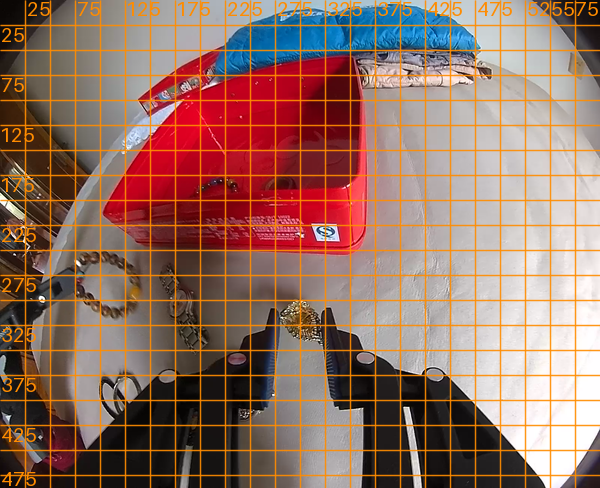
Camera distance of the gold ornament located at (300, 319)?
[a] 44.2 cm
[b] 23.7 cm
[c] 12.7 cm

[c]

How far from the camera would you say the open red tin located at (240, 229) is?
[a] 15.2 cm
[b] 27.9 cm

[a]

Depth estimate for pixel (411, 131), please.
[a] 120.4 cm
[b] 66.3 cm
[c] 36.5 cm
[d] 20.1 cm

[d]

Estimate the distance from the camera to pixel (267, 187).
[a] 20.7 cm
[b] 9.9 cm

[a]

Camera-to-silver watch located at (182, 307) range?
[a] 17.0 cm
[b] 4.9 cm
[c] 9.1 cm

[a]

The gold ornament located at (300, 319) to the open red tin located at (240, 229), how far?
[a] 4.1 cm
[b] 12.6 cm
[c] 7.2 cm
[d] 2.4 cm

[c]

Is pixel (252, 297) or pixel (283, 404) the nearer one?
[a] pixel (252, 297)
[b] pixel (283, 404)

[b]

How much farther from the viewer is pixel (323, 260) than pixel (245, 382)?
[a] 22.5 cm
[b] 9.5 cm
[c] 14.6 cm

[b]

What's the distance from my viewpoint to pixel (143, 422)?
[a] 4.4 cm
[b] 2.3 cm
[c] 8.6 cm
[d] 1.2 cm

[a]

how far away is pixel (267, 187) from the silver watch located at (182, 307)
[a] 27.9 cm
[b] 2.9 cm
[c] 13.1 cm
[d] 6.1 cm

[c]

